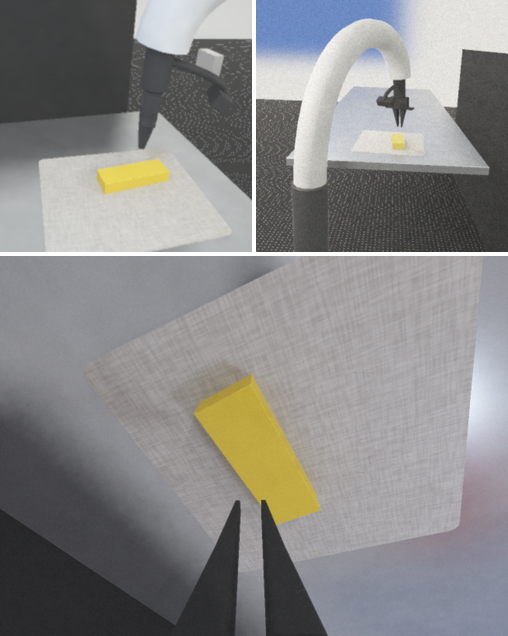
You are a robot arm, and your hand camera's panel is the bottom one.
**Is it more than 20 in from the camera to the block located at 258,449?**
No

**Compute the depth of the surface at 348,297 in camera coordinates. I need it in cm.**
It's 13.5 cm away.

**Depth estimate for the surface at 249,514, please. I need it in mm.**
Roughly 236 mm from the viewpoint.

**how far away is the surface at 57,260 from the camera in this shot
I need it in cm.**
Approximately 13.2 cm.

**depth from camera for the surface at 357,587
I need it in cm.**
About 31.1 cm from the camera.

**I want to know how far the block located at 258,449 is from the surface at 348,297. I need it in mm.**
Close to 107 mm.

